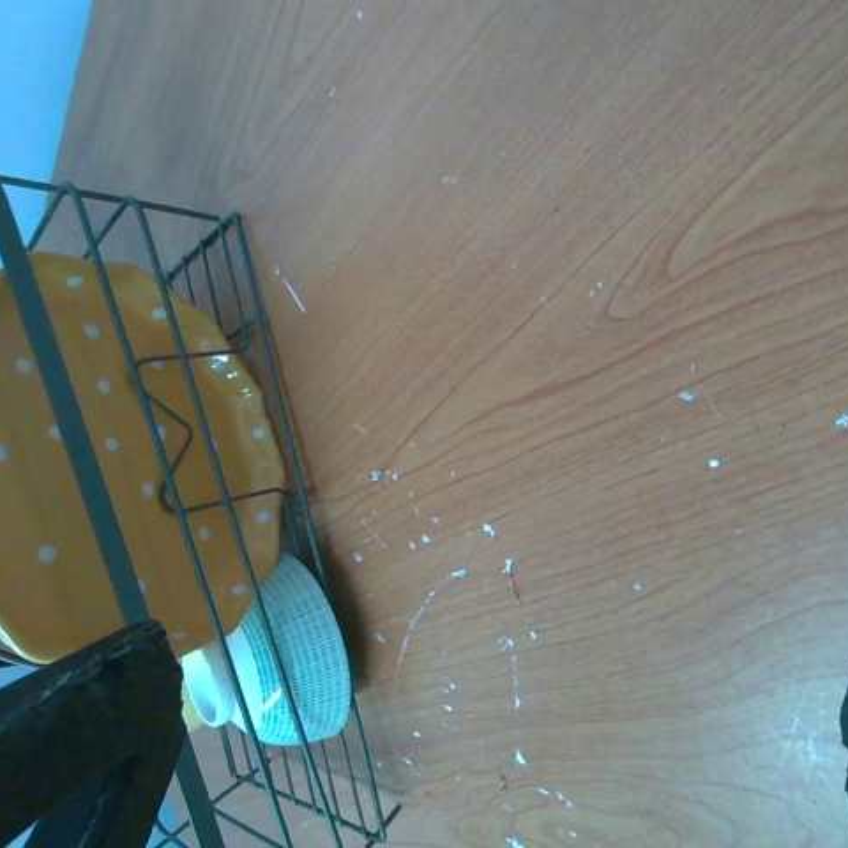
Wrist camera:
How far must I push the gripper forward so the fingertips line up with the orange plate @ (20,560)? 141 mm.
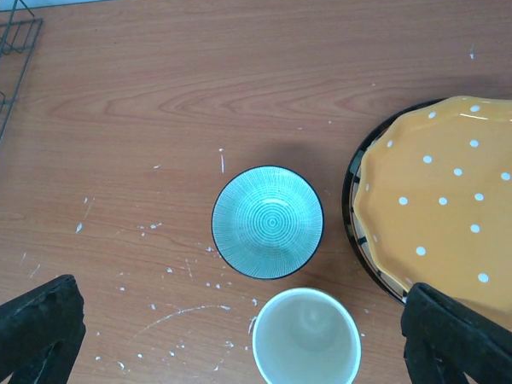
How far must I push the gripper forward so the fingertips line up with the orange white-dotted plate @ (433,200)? 184 mm.
